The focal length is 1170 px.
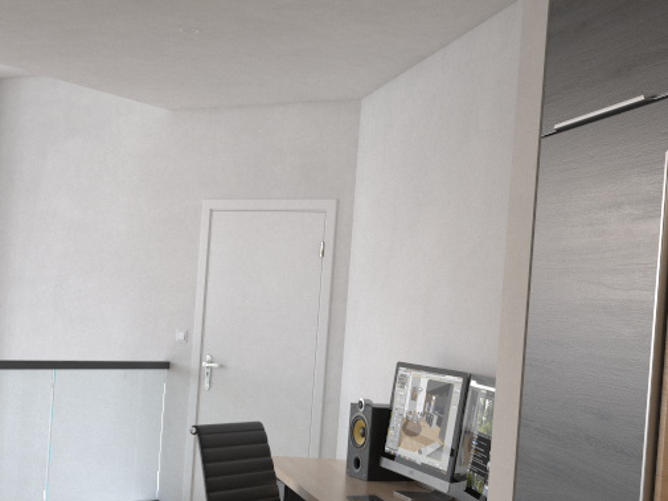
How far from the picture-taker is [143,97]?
707 centimetres

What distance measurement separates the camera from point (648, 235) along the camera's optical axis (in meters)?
2.21

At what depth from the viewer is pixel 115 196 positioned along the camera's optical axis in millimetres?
7713

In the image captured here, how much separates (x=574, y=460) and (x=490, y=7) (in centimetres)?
267

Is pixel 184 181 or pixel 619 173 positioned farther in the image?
pixel 184 181

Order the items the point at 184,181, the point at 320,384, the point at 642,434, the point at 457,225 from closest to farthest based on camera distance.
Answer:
the point at 642,434 → the point at 457,225 → the point at 320,384 → the point at 184,181

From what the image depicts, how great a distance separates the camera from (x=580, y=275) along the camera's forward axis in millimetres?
2469

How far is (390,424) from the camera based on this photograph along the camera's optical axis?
16.7ft

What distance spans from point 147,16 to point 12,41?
3.26 feet

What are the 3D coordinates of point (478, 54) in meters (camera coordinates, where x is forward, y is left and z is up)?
(4.96, -0.58, 0.80)

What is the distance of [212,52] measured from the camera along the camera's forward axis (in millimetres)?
5738

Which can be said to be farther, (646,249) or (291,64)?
(291,64)

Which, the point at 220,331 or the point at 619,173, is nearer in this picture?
the point at 619,173

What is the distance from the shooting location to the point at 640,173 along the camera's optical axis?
7.42ft

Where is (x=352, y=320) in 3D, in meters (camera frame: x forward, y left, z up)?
(6.58, -0.10, -0.39)

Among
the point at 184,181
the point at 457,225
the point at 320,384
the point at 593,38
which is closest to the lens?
the point at 593,38

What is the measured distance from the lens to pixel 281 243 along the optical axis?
6993 millimetres

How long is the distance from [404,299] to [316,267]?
4.15 feet

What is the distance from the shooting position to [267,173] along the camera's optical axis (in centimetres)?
709

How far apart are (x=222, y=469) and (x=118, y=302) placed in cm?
322

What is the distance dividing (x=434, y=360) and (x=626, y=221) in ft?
9.56

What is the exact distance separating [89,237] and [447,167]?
3.37m

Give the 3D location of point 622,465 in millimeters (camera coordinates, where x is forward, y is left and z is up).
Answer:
(2218, -533, -401)
